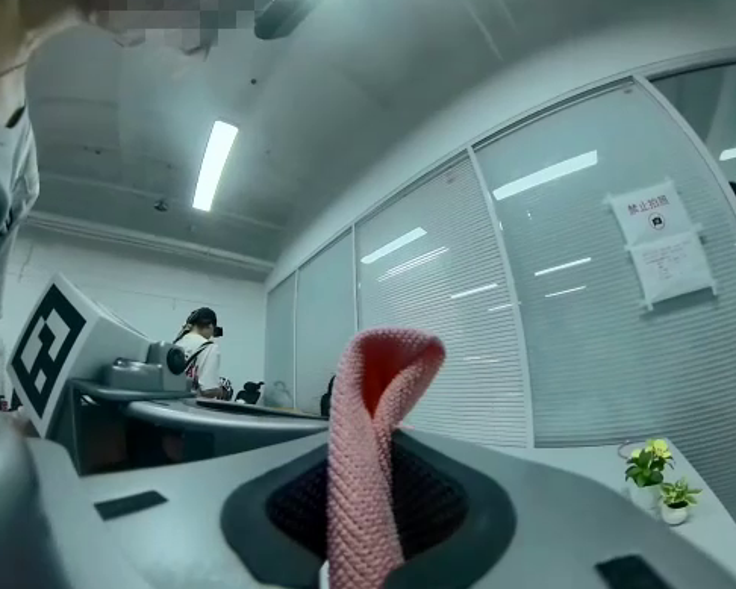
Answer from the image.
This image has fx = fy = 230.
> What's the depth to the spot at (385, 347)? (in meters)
0.102 meters
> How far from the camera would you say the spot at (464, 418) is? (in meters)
0.936 meters
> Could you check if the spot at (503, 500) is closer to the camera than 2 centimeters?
no
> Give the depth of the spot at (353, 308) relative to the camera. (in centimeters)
168.8 centimeters
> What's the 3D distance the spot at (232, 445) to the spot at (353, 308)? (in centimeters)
160.9 centimeters
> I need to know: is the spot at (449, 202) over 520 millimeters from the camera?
yes
